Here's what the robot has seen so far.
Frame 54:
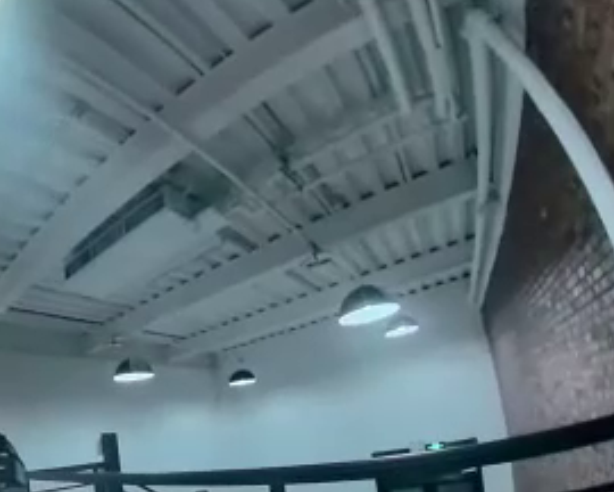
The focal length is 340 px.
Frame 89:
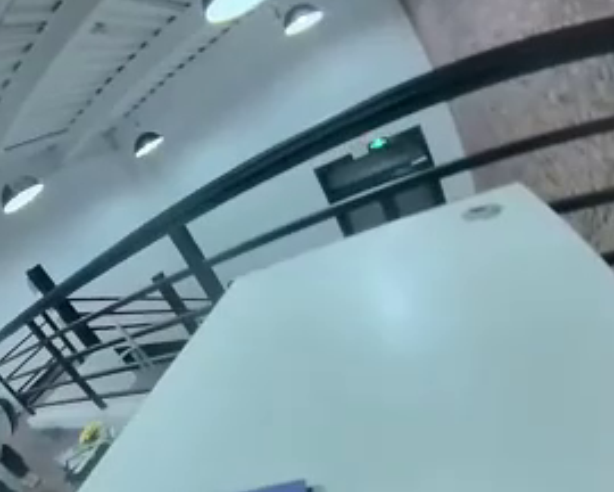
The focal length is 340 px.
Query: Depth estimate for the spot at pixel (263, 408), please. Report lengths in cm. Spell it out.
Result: thirty-four centimetres
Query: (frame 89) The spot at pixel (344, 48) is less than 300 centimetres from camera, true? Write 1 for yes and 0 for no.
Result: 0
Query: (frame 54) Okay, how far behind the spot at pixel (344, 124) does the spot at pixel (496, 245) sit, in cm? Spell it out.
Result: one hundred fifteen centimetres
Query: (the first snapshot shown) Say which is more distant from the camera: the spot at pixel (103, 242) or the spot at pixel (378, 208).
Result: the spot at pixel (378, 208)
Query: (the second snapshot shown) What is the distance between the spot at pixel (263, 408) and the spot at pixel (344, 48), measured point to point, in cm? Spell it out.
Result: six hundred eighteen centimetres
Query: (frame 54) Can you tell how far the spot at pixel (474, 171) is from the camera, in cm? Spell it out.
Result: three hundred thirteen centimetres
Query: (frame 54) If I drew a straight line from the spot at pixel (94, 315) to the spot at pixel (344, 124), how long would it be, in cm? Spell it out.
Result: four hundred three centimetres
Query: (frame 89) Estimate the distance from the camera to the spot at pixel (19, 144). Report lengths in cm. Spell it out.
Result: three hundred ninety-five centimetres
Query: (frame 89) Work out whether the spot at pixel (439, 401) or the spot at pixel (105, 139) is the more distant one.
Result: the spot at pixel (105, 139)
